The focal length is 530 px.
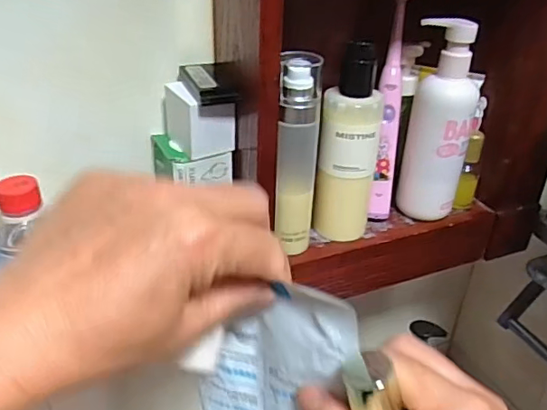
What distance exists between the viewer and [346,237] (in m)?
0.493

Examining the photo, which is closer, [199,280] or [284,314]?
[199,280]

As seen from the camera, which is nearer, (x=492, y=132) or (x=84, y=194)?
(x=84, y=194)

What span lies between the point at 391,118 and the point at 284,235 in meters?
0.151

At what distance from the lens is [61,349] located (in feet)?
0.618

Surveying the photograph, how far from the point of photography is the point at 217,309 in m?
0.239

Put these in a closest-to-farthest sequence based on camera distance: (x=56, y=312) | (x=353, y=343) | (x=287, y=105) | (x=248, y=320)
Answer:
1. (x=56, y=312)
2. (x=353, y=343)
3. (x=248, y=320)
4. (x=287, y=105)

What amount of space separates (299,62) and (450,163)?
184 millimetres

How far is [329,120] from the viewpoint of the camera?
0.438 meters

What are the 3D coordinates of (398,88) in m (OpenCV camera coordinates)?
(0.116, -0.108, 0.490)

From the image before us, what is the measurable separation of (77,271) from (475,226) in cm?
44.7

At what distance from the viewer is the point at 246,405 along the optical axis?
0.307 m

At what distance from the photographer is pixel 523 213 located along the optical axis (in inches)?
22.19

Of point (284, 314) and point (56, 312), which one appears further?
point (284, 314)

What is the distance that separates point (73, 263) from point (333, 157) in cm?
28.8

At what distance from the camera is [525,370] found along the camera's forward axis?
0.746 metres

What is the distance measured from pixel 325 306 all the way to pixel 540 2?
36.5 centimetres

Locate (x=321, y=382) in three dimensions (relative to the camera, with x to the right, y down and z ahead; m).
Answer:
(0.024, 0.088, 0.264)

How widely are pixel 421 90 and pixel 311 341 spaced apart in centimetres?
30.2

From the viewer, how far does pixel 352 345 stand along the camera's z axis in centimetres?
24.9

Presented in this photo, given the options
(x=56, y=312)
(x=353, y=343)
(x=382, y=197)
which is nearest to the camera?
(x=56, y=312)

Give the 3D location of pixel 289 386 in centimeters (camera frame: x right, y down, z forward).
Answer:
(0.9, 9.7, 28.1)

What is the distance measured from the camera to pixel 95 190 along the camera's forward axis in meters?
0.228
